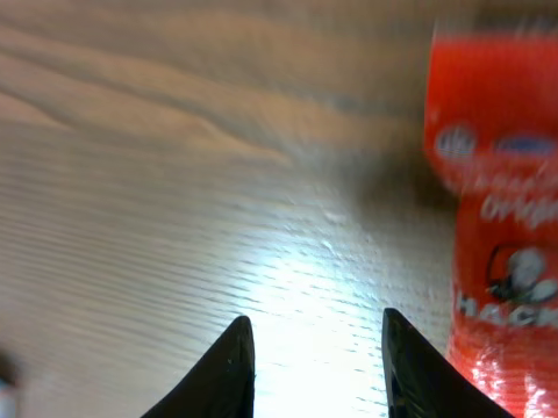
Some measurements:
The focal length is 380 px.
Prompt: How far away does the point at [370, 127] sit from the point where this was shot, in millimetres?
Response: about 129mm

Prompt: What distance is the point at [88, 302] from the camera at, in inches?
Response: about 7.3in

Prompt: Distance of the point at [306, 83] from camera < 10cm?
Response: no

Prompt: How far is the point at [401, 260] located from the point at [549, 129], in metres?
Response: about 0.061m

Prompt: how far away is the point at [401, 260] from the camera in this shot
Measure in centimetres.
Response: about 13.2cm

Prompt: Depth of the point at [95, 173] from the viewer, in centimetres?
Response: about 17.3cm

